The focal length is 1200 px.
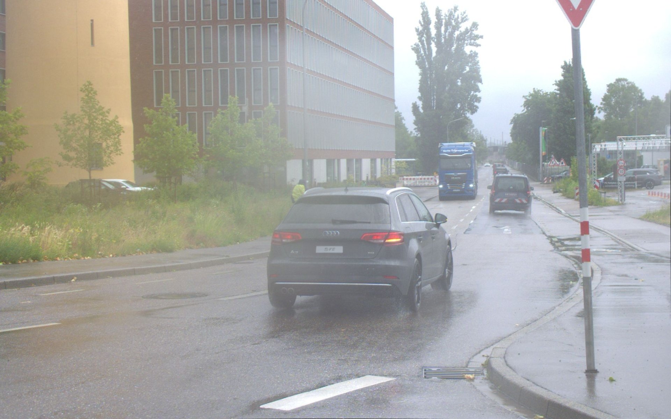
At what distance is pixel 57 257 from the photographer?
21709mm

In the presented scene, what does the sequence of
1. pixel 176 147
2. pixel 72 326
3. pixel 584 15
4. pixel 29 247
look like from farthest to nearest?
pixel 176 147 > pixel 29 247 > pixel 72 326 > pixel 584 15

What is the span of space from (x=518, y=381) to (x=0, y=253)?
13.9m

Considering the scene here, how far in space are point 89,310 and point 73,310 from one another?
0.21 meters

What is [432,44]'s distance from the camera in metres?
8.78

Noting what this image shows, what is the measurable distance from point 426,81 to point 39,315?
247 inches

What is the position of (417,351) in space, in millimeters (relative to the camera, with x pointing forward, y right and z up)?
(10458, 731, -1271)

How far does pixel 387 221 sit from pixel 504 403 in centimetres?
501

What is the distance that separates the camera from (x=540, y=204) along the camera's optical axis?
51.2m

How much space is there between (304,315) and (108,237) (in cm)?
1185

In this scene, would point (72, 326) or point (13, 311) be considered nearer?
point (72, 326)

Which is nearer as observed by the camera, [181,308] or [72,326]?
[72,326]

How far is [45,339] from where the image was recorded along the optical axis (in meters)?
11.3

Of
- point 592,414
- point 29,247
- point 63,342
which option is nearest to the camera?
point 592,414

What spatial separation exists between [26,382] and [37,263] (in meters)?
12.6

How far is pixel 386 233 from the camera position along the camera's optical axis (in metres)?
13.1

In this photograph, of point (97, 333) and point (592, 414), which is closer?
point (592, 414)

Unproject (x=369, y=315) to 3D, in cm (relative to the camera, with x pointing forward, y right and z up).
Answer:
(1306, 39, -120)

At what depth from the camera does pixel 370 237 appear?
42.5ft

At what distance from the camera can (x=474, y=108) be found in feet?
28.7

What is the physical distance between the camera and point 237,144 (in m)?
66.8

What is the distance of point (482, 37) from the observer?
29.8ft

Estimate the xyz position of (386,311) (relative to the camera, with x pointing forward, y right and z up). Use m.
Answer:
(13.03, 0.58, -1.15)
